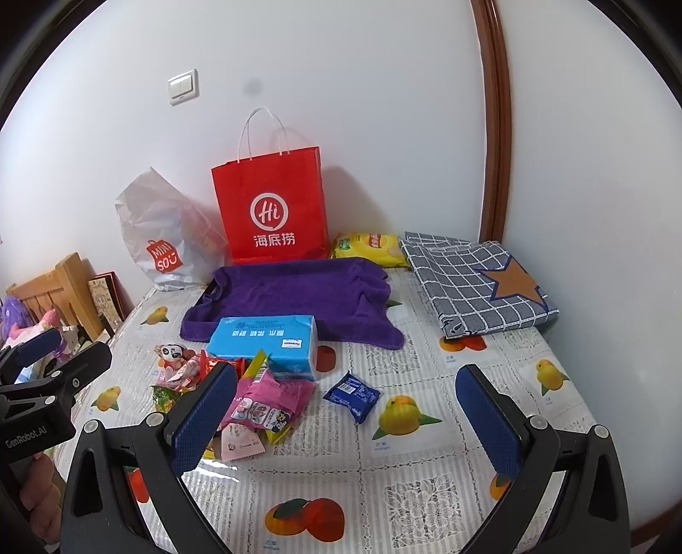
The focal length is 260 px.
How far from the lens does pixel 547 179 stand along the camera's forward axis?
0.401m

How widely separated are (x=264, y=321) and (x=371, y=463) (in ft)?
0.791

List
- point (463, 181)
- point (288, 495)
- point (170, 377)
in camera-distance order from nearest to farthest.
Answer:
point (288, 495), point (170, 377), point (463, 181)

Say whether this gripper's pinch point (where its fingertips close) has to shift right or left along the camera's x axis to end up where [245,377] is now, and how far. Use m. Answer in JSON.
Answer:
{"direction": "left", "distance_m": 0.120}

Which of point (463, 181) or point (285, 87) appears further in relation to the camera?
point (463, 181)

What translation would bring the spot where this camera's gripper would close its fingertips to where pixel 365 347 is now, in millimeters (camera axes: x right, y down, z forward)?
(27, 53, 269)

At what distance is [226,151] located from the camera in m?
0.539

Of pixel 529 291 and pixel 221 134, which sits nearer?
pixel 529 291

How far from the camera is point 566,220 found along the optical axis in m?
0.369

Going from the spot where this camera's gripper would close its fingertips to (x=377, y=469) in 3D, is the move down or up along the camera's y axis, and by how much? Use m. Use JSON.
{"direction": "down", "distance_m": 0.159}

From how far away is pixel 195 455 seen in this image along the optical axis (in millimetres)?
64

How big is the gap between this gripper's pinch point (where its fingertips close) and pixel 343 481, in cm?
19.5

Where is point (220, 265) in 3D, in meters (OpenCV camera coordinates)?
(-0.306, -0.060, 0.584)

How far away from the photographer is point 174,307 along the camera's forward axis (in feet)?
1.674

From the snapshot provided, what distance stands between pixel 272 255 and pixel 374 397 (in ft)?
1.284

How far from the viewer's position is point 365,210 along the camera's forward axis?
0.651 meters

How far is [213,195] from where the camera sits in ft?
1.953

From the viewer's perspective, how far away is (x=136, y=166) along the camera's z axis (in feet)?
1.685

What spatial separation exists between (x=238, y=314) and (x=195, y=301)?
0.144 m

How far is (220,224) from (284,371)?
0.492 m

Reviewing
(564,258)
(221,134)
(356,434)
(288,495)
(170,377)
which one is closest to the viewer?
(288,495)

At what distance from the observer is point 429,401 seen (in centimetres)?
30.9

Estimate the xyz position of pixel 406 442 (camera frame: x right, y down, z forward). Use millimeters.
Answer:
(70, 176, 262)

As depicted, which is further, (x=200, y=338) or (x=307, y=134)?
(x=307, y=134)

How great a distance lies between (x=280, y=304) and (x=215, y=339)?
0.568 feet

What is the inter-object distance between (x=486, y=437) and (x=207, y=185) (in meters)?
0.732

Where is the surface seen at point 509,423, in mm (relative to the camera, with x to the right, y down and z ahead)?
(52, 42, 63)
